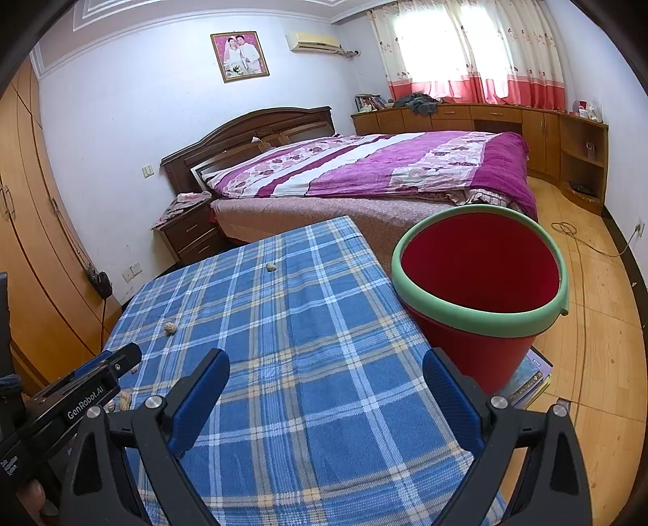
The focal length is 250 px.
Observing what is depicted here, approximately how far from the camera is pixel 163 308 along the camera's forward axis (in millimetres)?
413

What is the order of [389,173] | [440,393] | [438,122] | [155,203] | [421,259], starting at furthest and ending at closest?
1. [438,122]
2. [155,203]
3. [389,173]
4. [421,259]
5. [440,393]

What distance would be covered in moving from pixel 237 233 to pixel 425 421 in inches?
64.68

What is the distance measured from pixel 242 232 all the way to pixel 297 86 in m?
2.090

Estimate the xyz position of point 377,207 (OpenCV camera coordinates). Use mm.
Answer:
(176, -246, 795)

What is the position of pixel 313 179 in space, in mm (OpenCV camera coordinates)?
(-54, -482, 1101)

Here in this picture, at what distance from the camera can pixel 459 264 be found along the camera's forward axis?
39.1cm

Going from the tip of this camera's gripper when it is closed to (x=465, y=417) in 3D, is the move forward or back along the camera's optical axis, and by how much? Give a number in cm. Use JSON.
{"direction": "back", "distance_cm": 6.4}

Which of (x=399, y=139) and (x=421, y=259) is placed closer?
(x=421, y=259)

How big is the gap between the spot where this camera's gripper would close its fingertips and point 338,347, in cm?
12.4

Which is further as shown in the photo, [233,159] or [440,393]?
[233,159]

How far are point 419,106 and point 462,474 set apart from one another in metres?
3.243

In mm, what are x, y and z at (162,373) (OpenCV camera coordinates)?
(-224, 126, 272)

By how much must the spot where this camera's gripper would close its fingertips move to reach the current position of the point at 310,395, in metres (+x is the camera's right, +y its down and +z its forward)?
(-0.015, 0.068, 0.082)

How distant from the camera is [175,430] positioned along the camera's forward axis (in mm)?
58

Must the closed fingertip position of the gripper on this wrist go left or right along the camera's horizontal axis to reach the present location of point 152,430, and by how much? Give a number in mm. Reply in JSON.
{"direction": "left", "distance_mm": 53}

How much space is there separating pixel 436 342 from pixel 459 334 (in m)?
0.042

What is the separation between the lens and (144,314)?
0.415 metres

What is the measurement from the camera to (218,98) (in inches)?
66.43

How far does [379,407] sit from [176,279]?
1.674 ft

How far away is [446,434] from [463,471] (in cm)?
3.6

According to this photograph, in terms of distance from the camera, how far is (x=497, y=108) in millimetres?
1684

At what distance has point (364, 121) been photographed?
2.902 metres

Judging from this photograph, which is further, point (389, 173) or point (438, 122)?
point (438, 122)

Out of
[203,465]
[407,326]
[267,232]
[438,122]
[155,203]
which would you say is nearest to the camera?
[203,465]

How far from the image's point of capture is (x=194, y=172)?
5.559ft

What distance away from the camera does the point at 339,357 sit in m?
0.237
